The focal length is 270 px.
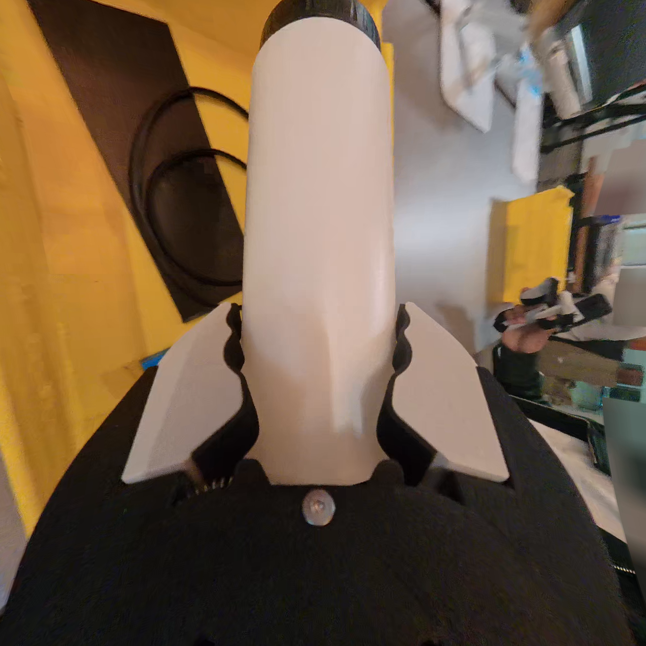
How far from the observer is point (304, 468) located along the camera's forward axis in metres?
0.103

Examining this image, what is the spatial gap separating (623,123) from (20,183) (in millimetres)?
3483

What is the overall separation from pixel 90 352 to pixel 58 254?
0.060 metres

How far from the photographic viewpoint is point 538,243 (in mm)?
670

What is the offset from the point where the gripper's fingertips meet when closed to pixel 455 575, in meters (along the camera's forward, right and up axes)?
(-0.102, 0.022, -0.049)

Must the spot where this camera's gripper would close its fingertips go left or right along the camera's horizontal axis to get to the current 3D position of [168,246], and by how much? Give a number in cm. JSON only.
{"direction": "left", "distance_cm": 10.9}

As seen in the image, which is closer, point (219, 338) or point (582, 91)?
point (219, 338)

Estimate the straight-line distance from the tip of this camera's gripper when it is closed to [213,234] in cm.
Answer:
12.6

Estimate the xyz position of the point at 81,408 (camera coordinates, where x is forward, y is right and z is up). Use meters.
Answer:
(0.170, -0.151, -0.053)

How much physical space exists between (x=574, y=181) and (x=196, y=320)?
2395 mm

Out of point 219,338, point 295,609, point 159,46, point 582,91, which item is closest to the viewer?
point 295,609

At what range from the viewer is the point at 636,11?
0.324 metres

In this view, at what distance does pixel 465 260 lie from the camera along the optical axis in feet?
1.852

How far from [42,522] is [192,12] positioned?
0.932ft

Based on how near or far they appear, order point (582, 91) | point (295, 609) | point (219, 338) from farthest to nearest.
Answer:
point (582, 91)
point (219, 338)
point (295, 609)

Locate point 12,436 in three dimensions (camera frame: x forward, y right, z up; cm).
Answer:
(9.3, -10.7, -3.9)

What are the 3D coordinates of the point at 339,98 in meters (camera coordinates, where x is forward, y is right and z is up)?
(0.109, 0.007, 0.090)

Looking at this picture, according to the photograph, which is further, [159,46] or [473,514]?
[159,46]

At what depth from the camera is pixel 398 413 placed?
72 mm

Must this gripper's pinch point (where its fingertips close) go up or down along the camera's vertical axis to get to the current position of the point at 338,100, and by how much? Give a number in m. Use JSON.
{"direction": "up", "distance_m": 0.080}

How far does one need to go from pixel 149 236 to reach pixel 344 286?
0.155 metres

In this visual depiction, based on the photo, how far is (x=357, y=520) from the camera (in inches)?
1.90

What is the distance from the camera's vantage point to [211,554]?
44 mm

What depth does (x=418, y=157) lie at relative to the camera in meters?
0.410

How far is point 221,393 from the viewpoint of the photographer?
78 mm
